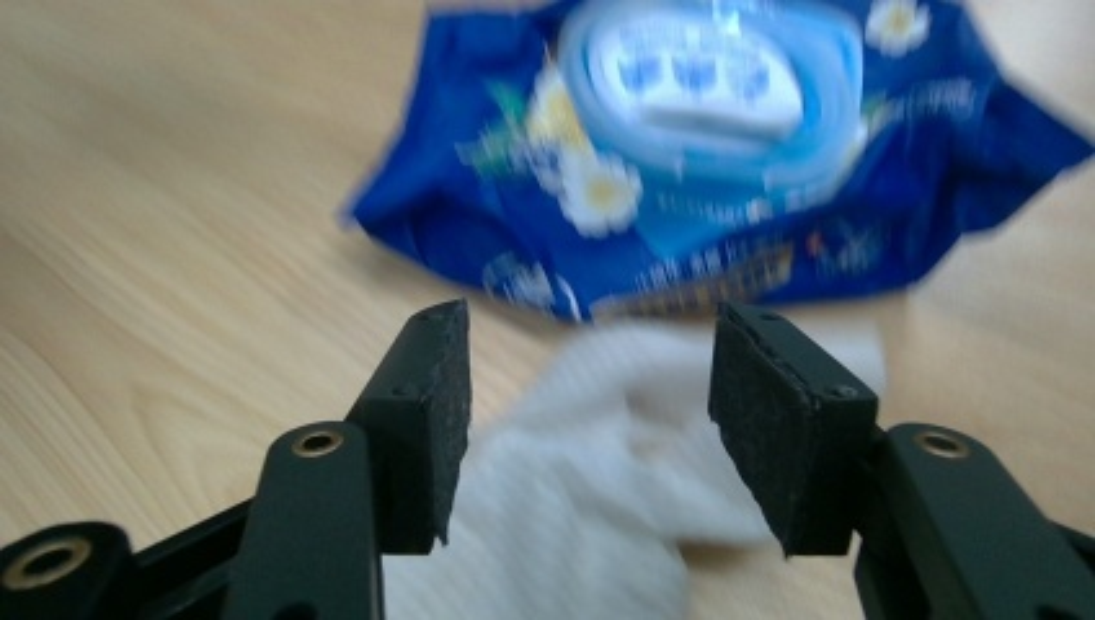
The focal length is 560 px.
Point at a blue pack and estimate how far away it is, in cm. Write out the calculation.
Position in the image: (698, 156)
Opposite edges: (386, 160), (1083, 160)
Size in the image = 1083 - 386 = 697 px
Actual size: about 19.9 cm
Depth = focal length * actual size / size in the image = 560 * 19.9 / 697 = 16.0 cm
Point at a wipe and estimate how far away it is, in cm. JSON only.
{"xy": [608, 515], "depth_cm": 13.8}
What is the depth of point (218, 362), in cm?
16.8
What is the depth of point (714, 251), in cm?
16.1
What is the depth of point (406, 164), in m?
0.186
